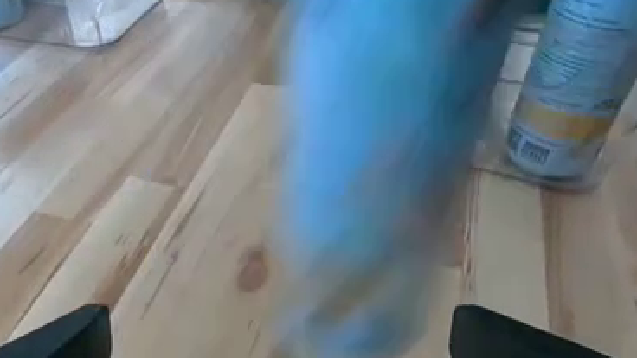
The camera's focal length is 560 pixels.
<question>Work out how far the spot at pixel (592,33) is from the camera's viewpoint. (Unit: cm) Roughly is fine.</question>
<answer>32cm.</answer>
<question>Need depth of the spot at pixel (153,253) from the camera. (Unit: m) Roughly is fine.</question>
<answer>0.32m.</answer>
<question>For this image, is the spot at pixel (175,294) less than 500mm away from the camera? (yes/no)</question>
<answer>Yes.</answer>
